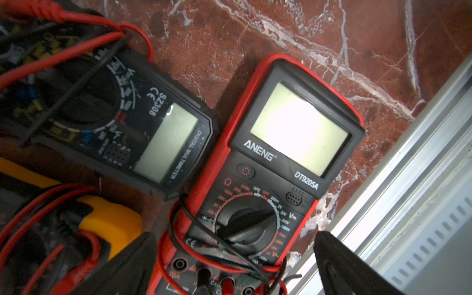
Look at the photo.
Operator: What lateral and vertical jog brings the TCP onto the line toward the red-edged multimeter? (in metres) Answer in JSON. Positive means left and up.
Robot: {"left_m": -0.039, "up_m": 0.047}
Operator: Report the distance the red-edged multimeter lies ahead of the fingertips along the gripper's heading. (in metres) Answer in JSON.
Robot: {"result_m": 0.038}
